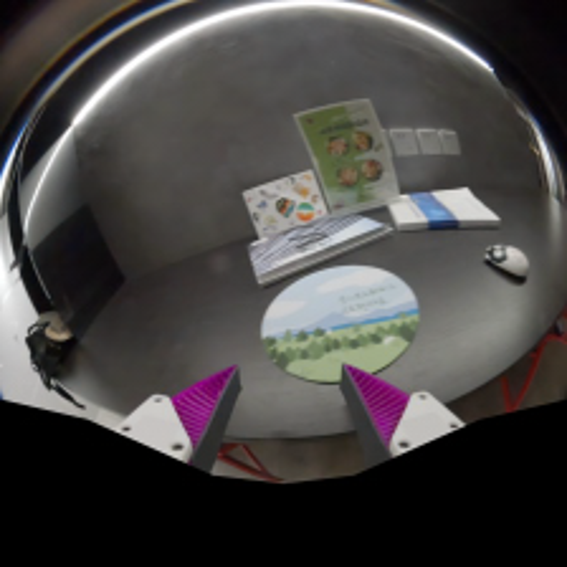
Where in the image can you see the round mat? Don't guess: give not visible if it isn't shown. <340, 322>
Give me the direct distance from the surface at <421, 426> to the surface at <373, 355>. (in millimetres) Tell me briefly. Straight line: 160 mm.
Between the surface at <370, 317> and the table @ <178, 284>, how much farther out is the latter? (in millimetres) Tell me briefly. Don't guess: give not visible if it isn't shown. 313 mm behind.
